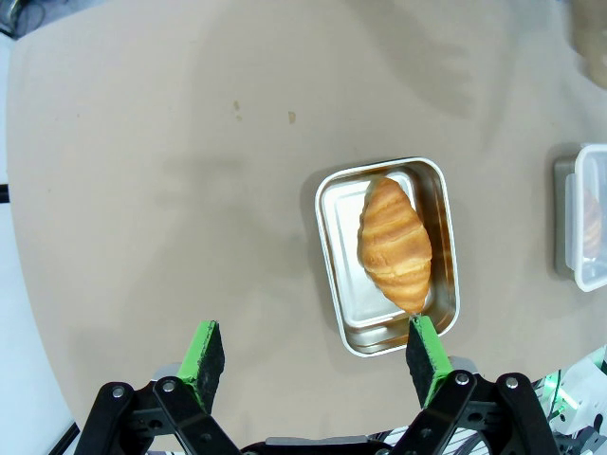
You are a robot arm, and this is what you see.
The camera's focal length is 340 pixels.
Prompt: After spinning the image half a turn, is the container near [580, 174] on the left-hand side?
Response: yes

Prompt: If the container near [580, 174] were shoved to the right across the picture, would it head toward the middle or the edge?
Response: the edge

